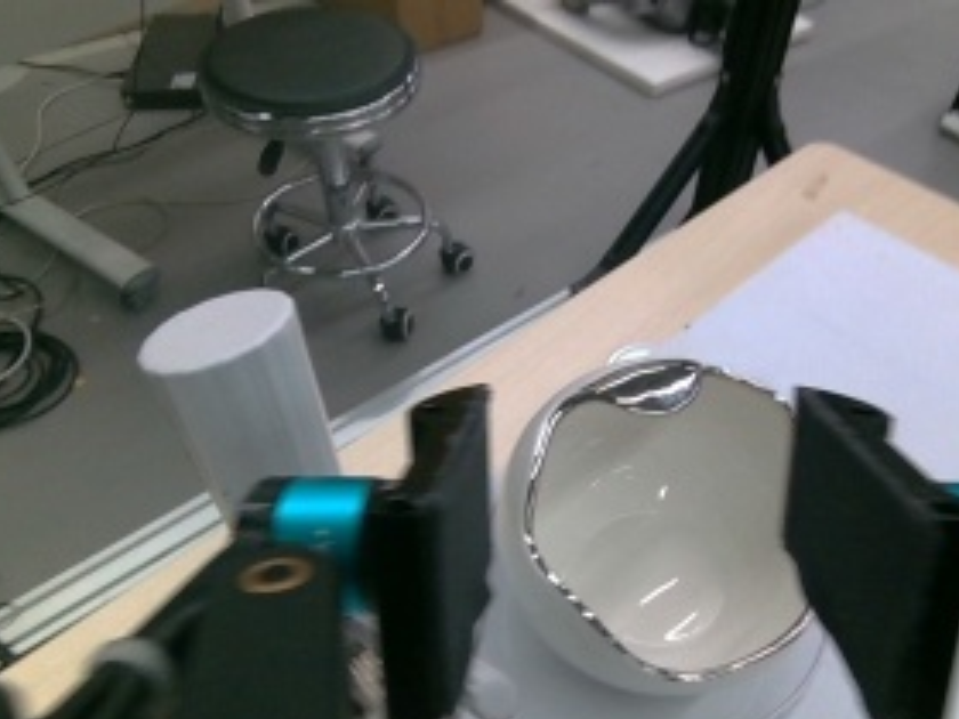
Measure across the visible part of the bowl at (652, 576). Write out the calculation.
True size ≈ 12.1 cm
Opposite edges: (633, 365), (662, 692)
Size in pixels = √((662 - 633)² + (692 - 365)²) = 328 px
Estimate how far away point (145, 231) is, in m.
1.510
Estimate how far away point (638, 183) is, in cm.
172.6
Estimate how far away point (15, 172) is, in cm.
141.0
